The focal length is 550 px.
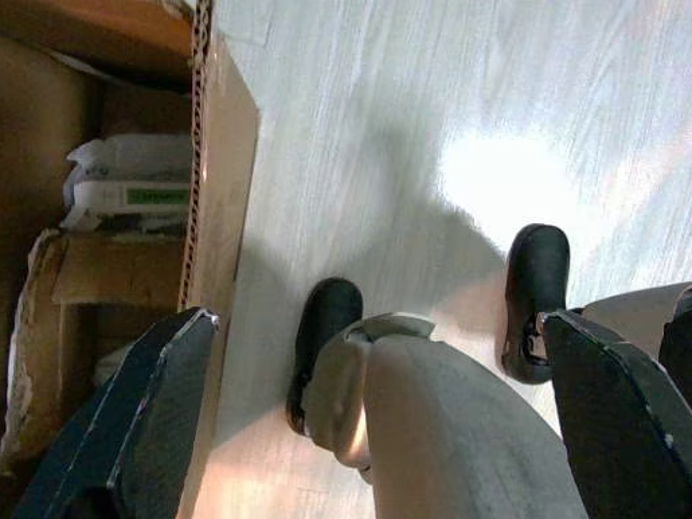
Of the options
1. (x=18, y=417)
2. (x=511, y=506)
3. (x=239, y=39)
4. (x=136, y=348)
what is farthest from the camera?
(x=239, y=39)

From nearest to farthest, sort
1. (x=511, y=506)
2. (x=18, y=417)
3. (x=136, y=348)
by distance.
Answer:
(x=136, y=348), (x=511, y=506), (x=18, y=417)

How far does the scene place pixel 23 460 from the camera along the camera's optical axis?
44.5cm

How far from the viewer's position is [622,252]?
2.090ft

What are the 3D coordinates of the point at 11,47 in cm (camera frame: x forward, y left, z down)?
(37.8, 23.3, -14.7)

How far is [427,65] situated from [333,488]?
1.659 feet

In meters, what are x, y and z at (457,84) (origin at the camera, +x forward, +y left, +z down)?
(0.612, -0.124, -0.196)

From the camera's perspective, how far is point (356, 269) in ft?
2.045

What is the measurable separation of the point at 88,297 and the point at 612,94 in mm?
586

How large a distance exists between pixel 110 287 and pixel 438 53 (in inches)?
16.56

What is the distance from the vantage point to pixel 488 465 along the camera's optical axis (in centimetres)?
16.0

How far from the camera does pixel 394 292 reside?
62.6 cm

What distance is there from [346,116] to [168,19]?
14.73 inches

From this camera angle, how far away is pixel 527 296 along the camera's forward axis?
62.6cm

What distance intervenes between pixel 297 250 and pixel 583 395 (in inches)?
21.05

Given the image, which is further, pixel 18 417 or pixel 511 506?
pixel 18 417

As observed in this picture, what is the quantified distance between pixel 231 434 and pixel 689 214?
60.1 cm

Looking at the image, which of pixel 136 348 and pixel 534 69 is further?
pixel 534 69

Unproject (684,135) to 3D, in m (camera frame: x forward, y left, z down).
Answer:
(0.629, -0.391, -0.144)

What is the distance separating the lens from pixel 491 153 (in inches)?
24.39

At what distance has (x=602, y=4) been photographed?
2.006 feet

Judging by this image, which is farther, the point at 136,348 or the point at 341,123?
the point at 341,123

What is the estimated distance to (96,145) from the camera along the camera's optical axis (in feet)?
1.678
